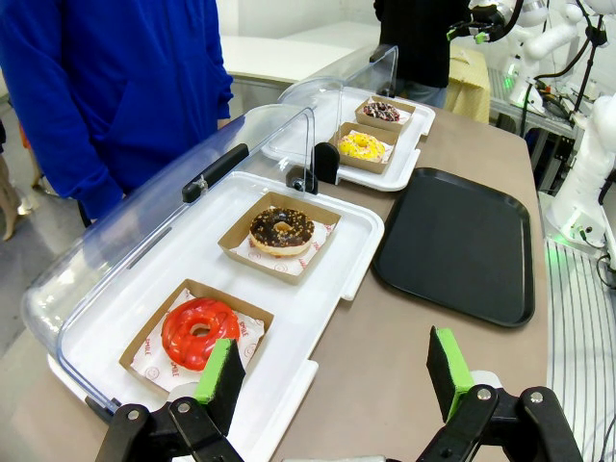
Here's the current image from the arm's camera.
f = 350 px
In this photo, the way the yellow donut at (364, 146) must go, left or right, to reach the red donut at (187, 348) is left.
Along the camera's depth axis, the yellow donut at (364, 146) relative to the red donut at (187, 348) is farther.
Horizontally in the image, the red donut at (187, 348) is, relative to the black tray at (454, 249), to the left.
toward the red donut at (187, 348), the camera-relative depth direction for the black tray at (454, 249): closer
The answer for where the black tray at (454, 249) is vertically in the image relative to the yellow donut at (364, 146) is down.
